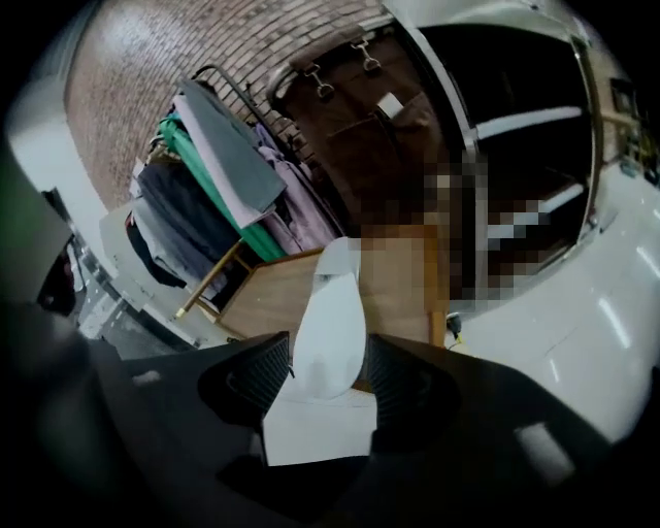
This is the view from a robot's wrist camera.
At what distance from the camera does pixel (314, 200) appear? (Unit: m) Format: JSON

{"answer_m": 0.517}

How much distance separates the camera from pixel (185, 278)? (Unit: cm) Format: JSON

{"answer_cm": 60.3}

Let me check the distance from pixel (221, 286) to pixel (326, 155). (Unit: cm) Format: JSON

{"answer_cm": 75.4}

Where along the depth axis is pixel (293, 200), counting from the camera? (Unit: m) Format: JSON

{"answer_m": 0.491}

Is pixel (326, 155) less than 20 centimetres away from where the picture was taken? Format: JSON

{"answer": false}

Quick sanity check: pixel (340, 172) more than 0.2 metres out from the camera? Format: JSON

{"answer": true}

